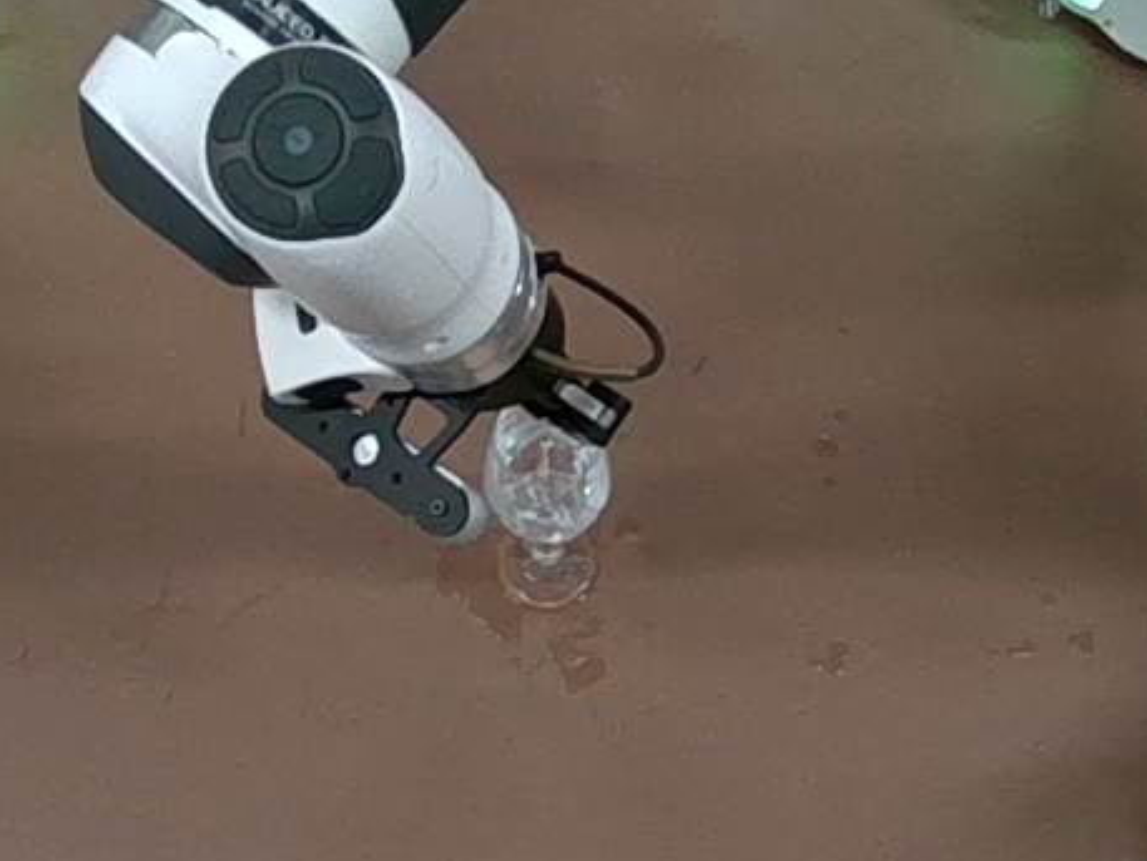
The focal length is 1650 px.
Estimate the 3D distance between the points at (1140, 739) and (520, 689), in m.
0.41
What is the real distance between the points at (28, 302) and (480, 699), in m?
0.46
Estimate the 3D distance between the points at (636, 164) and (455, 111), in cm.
14.4
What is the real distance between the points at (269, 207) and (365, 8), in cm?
11.0
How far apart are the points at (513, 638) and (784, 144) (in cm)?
45.0
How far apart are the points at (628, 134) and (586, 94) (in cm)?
5.1
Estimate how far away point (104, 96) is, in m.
0.62
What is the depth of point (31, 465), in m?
1.18
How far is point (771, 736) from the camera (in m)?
1.10
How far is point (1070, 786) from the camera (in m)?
1.08
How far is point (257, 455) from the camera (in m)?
1.18
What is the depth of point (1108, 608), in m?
1.12
